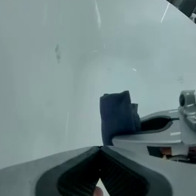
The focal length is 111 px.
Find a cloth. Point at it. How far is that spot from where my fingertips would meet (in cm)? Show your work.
Where the fingertips would meet: pixel (108, 145), depth ≈ 11.0 cm
Cloth: pixel (119, 116), depth ≈ 16.6 cm
Forward = object depth - fingertip depth = 16.6 - 11.0 = 5.6 cm
Right of the fingertips ≈ 1.9 cm
Down from the fingertips ≈ -2.0 cm
Distance = √(forward² + right² + down²) = √(5.6² + 1.9² + (-2.0)²) = 6.2 cm
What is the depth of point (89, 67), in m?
0.694
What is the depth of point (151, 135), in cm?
13.4
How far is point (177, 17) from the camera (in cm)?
49.1
